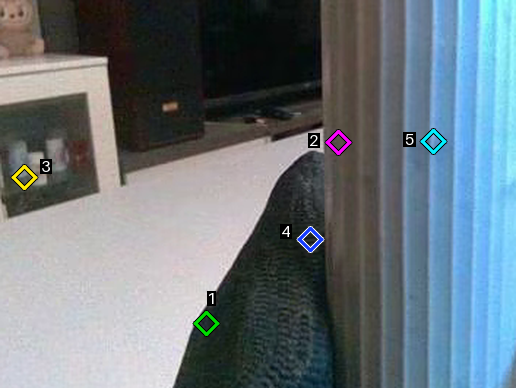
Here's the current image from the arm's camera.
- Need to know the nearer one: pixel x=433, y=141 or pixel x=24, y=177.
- Pixel x=433, y=141
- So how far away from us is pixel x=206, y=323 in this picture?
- ~6.6 centimetres
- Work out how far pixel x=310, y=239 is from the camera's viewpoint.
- ~7.1 centimetres
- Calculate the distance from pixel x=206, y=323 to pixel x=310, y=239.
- ~1.5 centimetres
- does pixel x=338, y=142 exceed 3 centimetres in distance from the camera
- Yep
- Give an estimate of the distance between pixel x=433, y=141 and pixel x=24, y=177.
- ~145.2 centimetres
